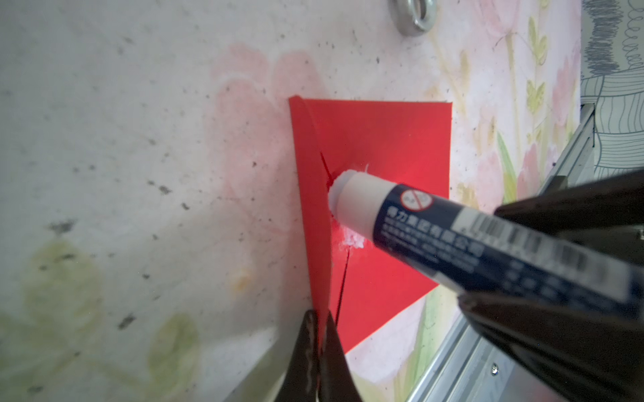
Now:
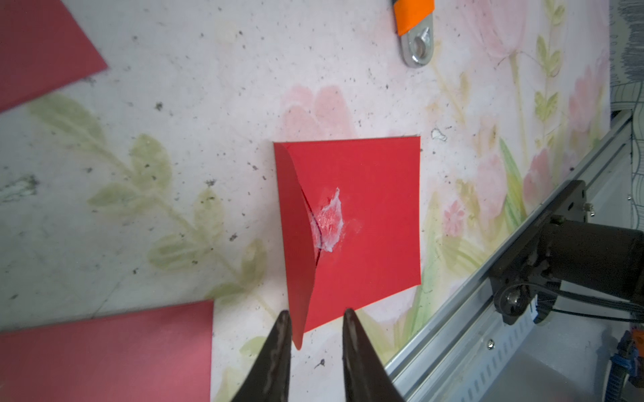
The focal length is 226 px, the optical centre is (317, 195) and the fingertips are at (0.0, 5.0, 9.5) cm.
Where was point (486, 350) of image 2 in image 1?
[490, 377]
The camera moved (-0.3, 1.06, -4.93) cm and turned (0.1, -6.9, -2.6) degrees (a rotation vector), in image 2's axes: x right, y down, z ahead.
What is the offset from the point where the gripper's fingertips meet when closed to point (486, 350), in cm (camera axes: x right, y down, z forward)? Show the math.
In image 1: (490, 377)
Lens distortion: small
Corrected for the turn = (490, 377) rotated by (-0.1, 6.9, 2.6) degrees = (528, 406)
Parallax in y = 406 - 350 = 56 px
Pixels from centre = 406 - 195 = 211 px
Depth = (focal length · move down - pixels from centre · move ahead) / parallax = (226 · 1.06 - 211 · (-4.93)) / 56 = (239.56 - (-1040.23)) / 56 = 1279.79 / 56 = 22.9 cm
Right of the camera ≈ 17.1 cm
Down from the camera ≈ 14.7 cm
From the fingertips = (right, down, depth) - fingertips = (17.1, 14.7, 22.9) - (0.0, 5.0, 9.5) = (17.1, 9.7, 13.4) cm
Between the fingers? no
